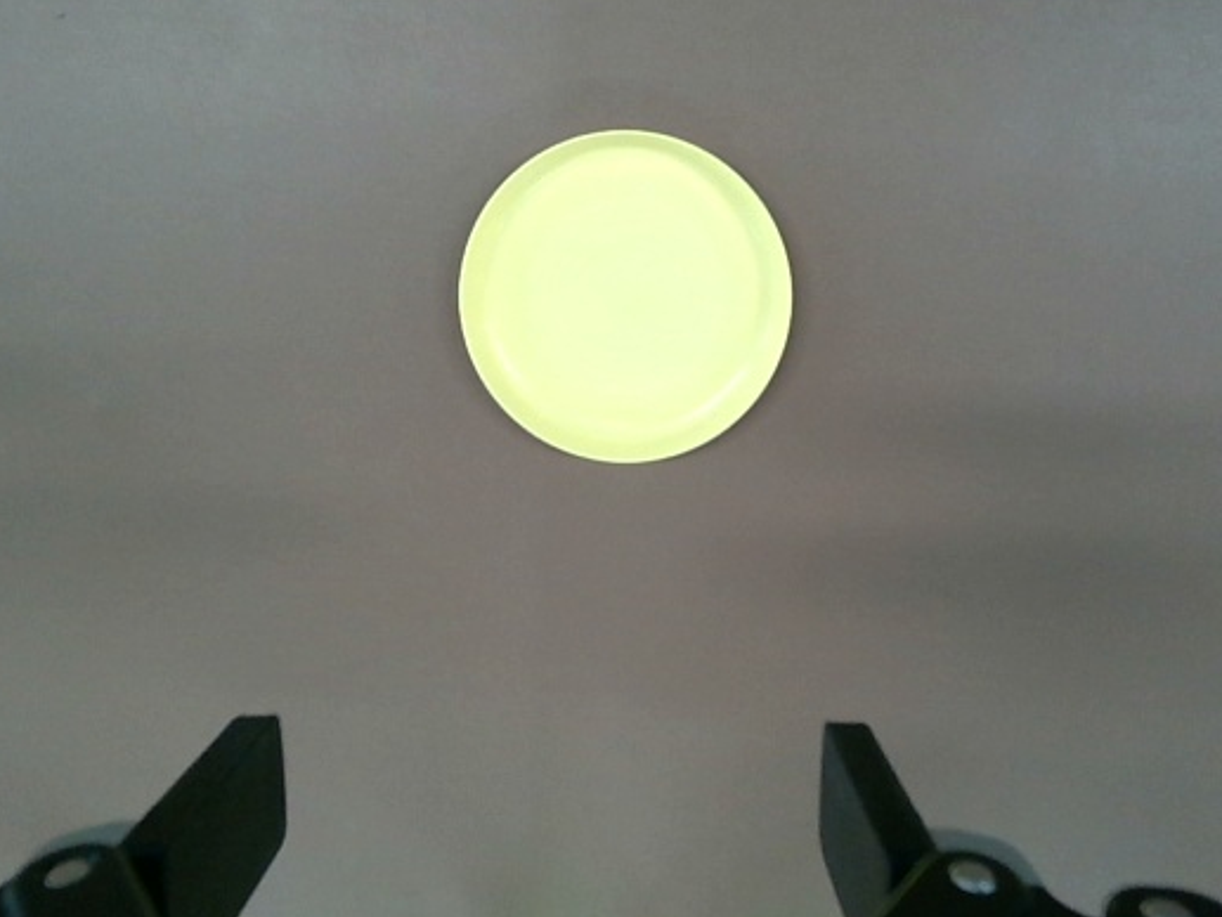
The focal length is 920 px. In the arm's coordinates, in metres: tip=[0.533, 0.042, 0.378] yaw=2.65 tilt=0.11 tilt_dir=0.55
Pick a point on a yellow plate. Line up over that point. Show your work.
Yellow plate: at (625, 272)
Where the gripper would land: (635, 375)
Offset right in the image: about -0.004 m
Offset up in the image: about 0.059 m
Image right, in the arm's axes = (cos(yaw), sin(yaw)) = (cos(2.65), sin(2.65)) = (-0.882, 0.472)
Image up, in the arm's axes = (-sin(yaw), cos(yaw)) = (-0.472, -0.882)
Move = offset right * image right + offset up * image up = -0.004 * (-0.882, 0.472) + 0.059 * (-0.472, -0.882) = (-0.024, -0.054) m
Goal = tip + move = (0.533, 0.042) + (-0.024, -0.054) = (0.509, -0.012) m
Length of the move = sqrt((-0.024)^2 + (-0.054)^2) = 0.059 m
Lined up to begin with (within 0.02 m)? 0.059 >= 0.02, so no
